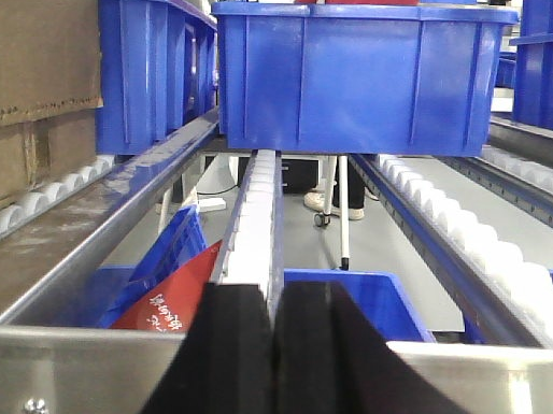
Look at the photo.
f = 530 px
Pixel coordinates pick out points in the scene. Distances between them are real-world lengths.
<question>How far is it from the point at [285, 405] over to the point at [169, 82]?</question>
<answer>roughly 56.9 cm</answer>
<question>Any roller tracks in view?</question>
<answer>yep</answer>
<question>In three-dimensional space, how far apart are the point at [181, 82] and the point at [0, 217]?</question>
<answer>roughly 34.9 cm</answer>
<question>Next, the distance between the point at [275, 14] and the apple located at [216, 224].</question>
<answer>can't see any apple</answer>
